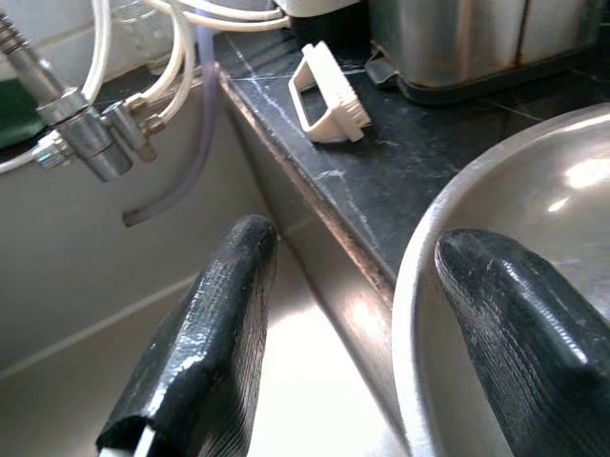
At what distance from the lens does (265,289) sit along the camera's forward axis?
0.084 meters

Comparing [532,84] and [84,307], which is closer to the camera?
[532,84]

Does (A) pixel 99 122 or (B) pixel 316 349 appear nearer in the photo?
(A) pixel 99 122

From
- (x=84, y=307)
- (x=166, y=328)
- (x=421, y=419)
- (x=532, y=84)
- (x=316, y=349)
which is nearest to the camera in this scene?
(x=166, y=328)

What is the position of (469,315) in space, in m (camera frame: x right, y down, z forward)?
(0.036, 0.020, 0.084)

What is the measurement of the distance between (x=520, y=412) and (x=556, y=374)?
1.3 cm

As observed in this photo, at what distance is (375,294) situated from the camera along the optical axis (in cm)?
16.2

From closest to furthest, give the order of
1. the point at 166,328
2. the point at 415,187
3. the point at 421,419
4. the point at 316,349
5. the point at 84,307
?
the point at 166,328 → the point at 421,419 → the point at 415,187 → the point at 316,349 → the point at 84,307

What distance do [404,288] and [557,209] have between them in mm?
71

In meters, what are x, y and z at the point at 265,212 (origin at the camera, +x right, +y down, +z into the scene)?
(-0.048, -0.013, 0.441)

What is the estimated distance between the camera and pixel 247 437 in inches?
2.72

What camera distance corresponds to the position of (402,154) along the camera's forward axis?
0.190 metres

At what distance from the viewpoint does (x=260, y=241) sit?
0.292 feet

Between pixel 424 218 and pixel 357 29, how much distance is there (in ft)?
0.684

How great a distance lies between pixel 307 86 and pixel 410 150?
9.2 centimetres

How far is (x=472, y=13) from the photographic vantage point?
7.08 inches

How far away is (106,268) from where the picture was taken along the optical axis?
16.39 inches

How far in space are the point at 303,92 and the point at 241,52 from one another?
11.4cm

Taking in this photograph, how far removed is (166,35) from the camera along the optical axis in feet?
1.075

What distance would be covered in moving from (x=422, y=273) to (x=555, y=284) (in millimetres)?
45

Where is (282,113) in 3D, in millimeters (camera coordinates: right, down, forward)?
(-16, -71, 244)

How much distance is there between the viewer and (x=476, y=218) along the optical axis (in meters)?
0.131

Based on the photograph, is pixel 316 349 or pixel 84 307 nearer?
pixel 316 349
